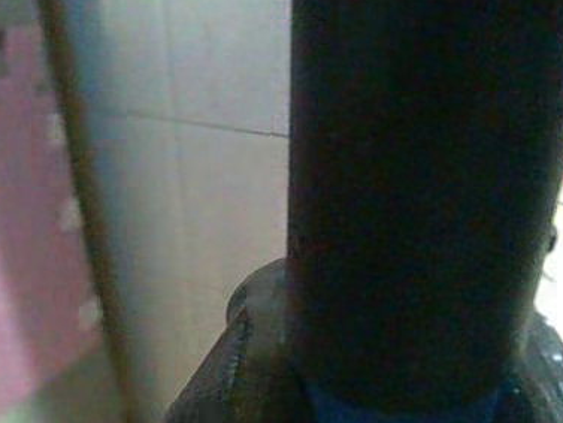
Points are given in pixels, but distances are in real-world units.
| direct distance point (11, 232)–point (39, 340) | 129mm. |
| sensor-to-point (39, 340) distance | 684mm. |
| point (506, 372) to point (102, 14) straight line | 744mm. |
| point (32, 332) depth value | 675mm. |
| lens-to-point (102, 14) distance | 727mm. |
